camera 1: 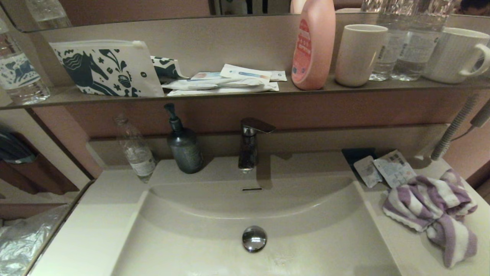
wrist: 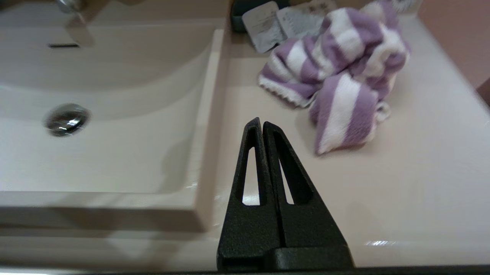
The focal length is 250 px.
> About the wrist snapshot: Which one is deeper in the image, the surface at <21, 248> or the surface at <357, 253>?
surface at <21, 248>
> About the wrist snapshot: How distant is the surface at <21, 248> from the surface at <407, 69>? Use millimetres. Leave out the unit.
564
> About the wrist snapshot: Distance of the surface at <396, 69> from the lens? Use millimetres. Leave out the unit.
291
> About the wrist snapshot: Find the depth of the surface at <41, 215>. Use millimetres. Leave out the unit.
256
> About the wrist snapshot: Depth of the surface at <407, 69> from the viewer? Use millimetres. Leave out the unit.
385
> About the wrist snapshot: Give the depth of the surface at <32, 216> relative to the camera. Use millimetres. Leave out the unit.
258
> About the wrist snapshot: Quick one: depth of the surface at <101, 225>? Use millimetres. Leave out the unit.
268
